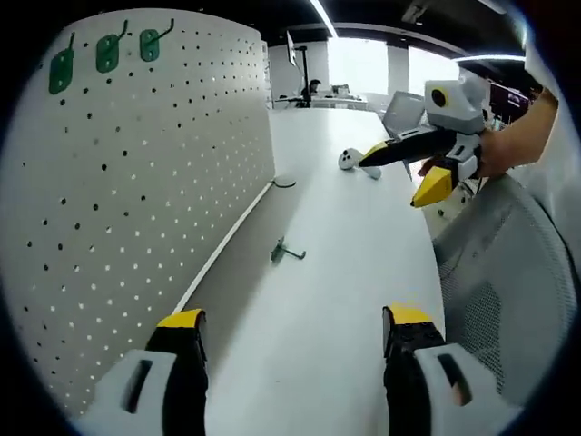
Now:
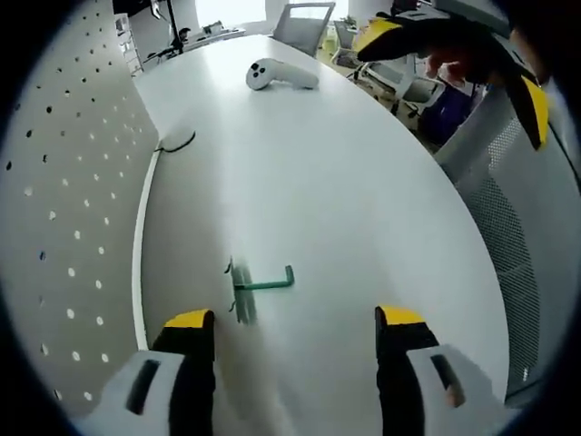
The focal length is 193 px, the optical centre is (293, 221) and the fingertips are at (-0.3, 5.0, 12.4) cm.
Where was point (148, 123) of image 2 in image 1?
[269, 152]
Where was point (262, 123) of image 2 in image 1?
[335, 192]
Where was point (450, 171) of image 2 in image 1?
[441, 251]
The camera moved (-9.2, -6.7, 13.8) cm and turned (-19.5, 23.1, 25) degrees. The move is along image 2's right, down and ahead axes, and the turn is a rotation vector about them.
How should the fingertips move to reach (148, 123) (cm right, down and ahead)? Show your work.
Same point in image 1: (269, 152)
Lens distortion: too large to triangulate
Depth ≈ 17.6 cm
Right of the camera ≈ -19.2 cm
Down from the camera ≈ -13.0 cm
From the fingertips = (right, down, depth) - fingertips = (-19.2, -13.0, 17.6) - (-0.3, 5.0, 12.4) = (-18.9, -18.0, 5.2) cm
Between the fingers? no
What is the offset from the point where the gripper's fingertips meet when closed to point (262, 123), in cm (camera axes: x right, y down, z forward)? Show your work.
Same point in image 1: (335, 192)
Lens distortion: too large to triangulate
Depth ≈ 22.2 cm
Right of the camera ≈ -3.9 cm
Down from the camera ≈ -12.7 cm
From the fingertips = (right, down, depth) - fingertips = (-3.9, -12.7, 22.2) - (-0.3, 5.0, 12.4) = (-3.6, -17.7, 9.8) cm
Between the fingers? no
